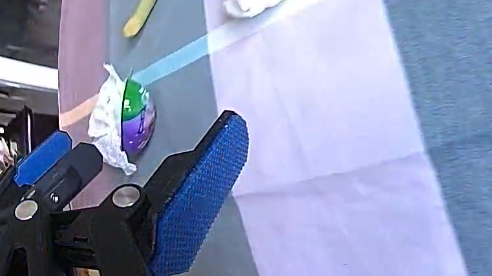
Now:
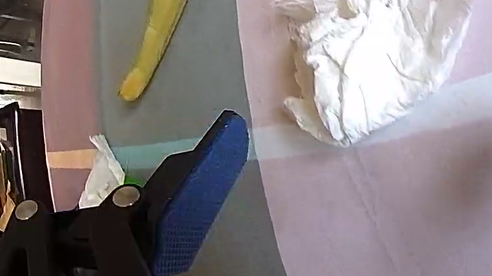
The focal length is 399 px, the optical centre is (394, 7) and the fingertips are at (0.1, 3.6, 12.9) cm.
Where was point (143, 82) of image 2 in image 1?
[140, 24]
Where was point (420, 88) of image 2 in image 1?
out of view
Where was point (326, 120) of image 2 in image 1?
[243, 3]
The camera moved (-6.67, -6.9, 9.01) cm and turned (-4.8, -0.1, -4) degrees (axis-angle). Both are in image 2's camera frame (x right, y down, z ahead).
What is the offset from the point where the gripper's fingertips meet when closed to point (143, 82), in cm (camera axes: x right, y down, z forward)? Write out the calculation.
In image 1: (140, 24)
Lens distortion: too large to triangulate
Depth: about 19.6 cm
Right of the camera: about -14.7 cm
Down from the camera: about 4.4 cm
From the fingertips = (right, down, depth) - fingertips = (-14.7, 4.4, 19.6) - (0.1, 3.6, 12.9) = (-14.8, 0.8, 6.7) cm
Would closing now pinch that exact spot? no
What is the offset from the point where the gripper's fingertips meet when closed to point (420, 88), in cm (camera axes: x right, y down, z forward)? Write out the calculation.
In image 1: out of view, so can't triangulate
Depth: about 14.2 cm
Right of the camera = (x - centre x) * depth / focal length = (420 - 394) * 14.2 / 399 = 0.9 cm
Down from the camera = (y - centre y) * depth / focal length = (88 - 7) * 14.2 / 399 = 2.9 cm
From the fingertips = (right, down, depth) - fingertips = (0.9, 2.9, 14.2) - (0.1, 3.6, 12.9) = (0.8, -0.7, 1.3) cm
Would closing now pinch that exact spot? maybe
